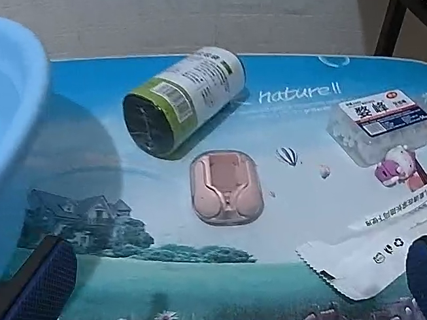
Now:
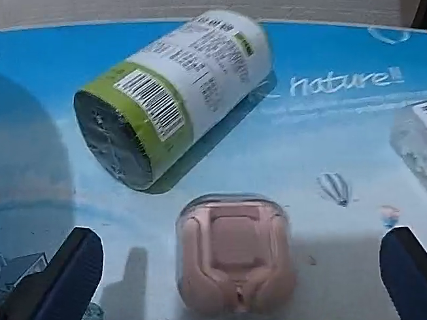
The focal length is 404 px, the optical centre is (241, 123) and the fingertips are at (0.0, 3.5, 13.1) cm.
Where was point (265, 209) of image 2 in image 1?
[241, 156]
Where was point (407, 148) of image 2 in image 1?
[338, 132]
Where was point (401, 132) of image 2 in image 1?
[334, 122]
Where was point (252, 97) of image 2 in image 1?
[232, 104]
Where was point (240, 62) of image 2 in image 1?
[224, 79]
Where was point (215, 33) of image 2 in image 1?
[208, 61]
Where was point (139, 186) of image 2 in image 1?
[163, 154]
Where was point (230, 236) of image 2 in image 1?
[221, 171]
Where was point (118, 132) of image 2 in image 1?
[154, 117]
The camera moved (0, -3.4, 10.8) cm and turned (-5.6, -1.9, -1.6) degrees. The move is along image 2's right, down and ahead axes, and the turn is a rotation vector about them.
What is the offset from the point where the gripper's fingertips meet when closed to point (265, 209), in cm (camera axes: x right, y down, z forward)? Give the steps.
Match in image 1: (241, 156)
Lens distortion: small
With the camera's turn undone = (241, 156) rotated by (5.6, 1.9, 1.6) degrees = (254, 117)
Disparity in y = 117 - 209 = -92 px
Pixels from centre = 117 - 123 = -6 px
Depth = (focal length * move down - pixels from centre * move ahead) / disparity = (404 * (-3.4) - (-6) * 10.8) / (-92) = (-1373.6 - (-64.8)) / (-92) = -1308.8 / (-92) = 14.2 cm
Right of the camera = (x - centre x) * depth / focal length = (265 - 241) * 14.2 / 404 = 0.8 cm
Down from the camera = (y - centre y) * depth / focal length = (209 - 123) * 14.2 / 404 = 3.0 cm
From the fingertips = (right, down, depth) - fingertips = (0.8, 3.0, 14.2) - (0.0, 3.5, 13.1) = (0.8, -0.5, 1.1) cm
Would the fingertips close on that exact spot? maybe
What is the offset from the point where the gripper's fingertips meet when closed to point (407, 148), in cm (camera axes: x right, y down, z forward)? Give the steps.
Match in image 1: (338, 132)
Lens distortion: too large to triangulate
Depth by eye ≈ 19.6 cm
Right of the camera ≈ 8.6 cm
Down from the camera ≈ 1.3 cm
From the fingertips = (right, down, depth) - fingertips = (8.6, 1.3, 19.6) - (0.0, 3.5, 13.1) = (8.6, -2.2, 6.5) cm
Would the fingertips close on that exact spot? no
